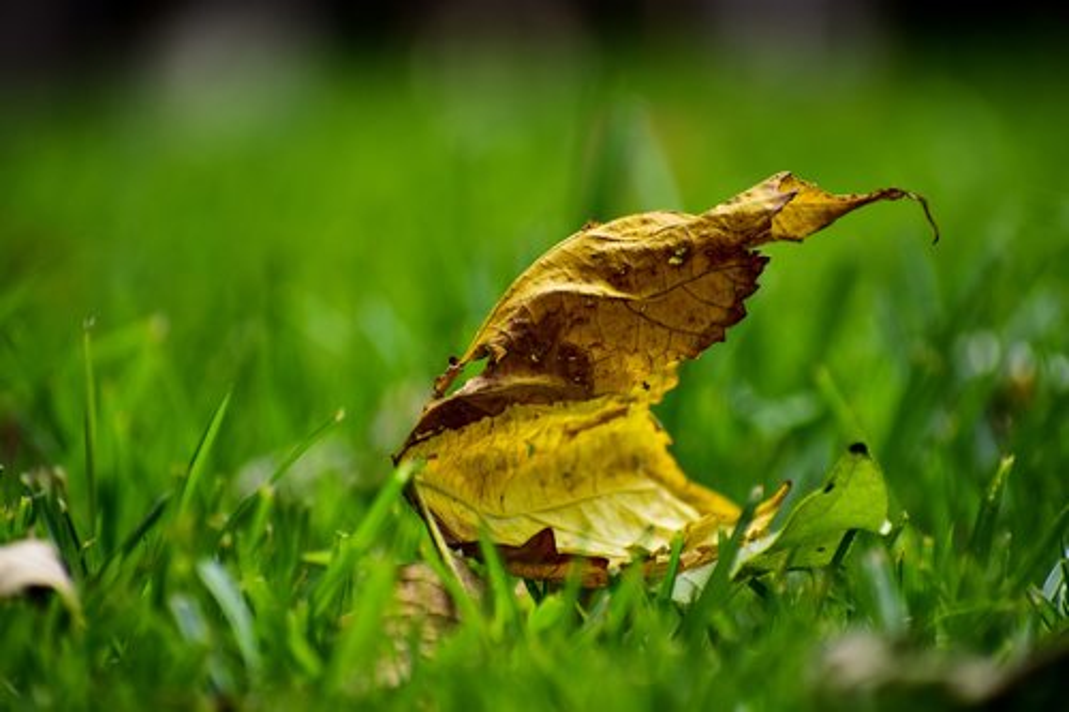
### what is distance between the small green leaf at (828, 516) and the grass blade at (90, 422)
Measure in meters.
Around 0.104 meters.

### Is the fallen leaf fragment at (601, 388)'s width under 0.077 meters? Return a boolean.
True

